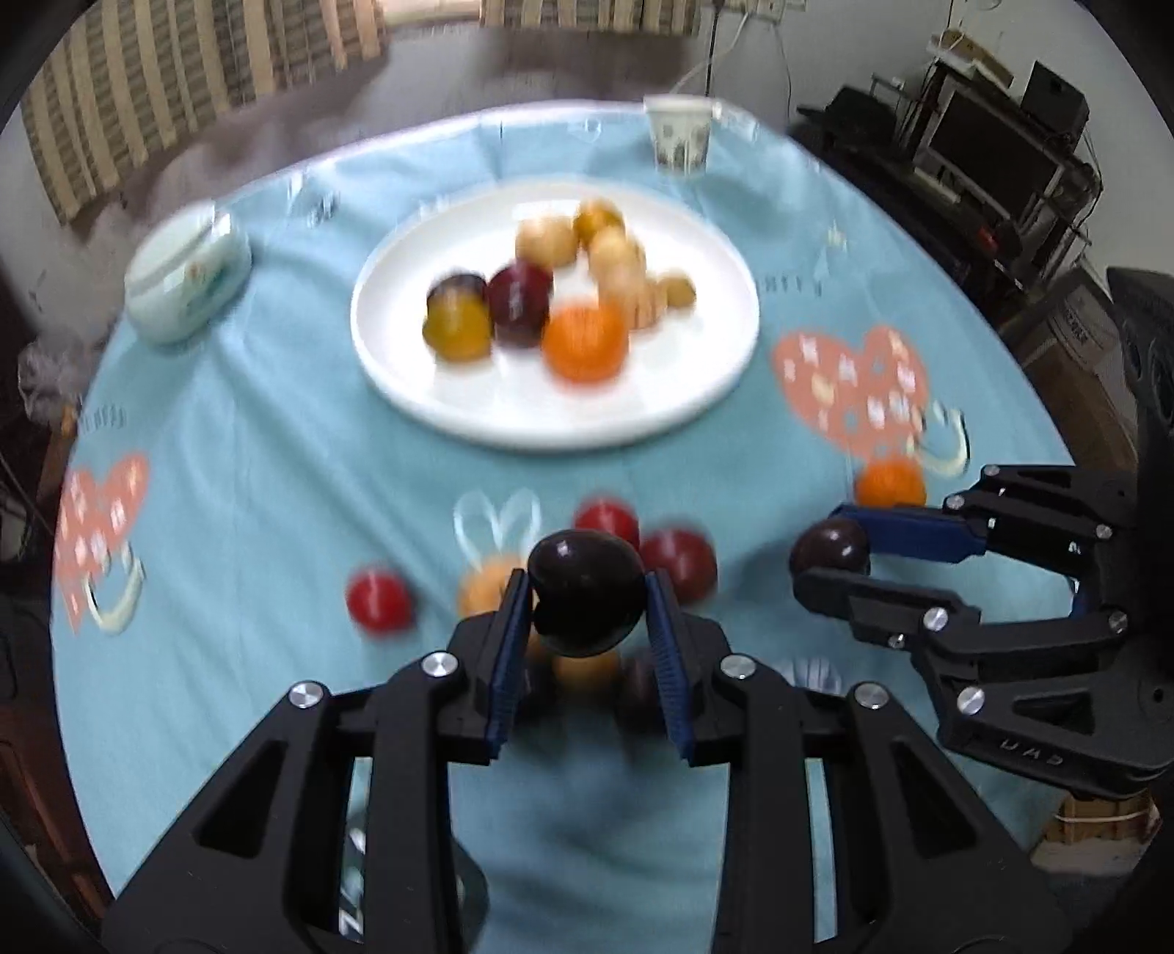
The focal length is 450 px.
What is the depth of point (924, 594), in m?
0.10
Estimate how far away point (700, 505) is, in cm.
22.2
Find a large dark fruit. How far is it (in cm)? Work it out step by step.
Position in the image: (585, 574)
Edge pixels: (537, 597), (645, 586)
Size in the image = √((645 - 537)² + (597 - 586)²) = 109 px
True size ≈ 2.8 cm
Distance from the camera = focal length × true size / size in the image = 450 × 2.8 / 109 = 11.6 cm
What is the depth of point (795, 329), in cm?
28.7
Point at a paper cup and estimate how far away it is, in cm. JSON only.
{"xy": [679, 120], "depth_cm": 33.0}
